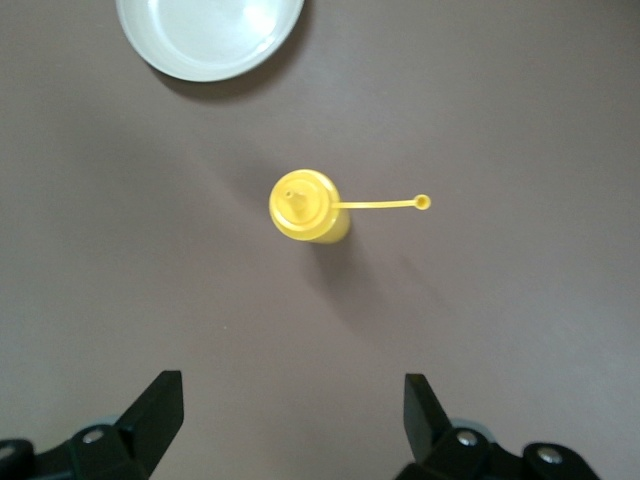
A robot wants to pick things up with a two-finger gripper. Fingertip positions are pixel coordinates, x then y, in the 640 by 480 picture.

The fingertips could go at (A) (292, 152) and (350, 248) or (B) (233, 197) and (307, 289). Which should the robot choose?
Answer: A

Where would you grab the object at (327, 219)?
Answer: [[294, 160], [346, 240]]

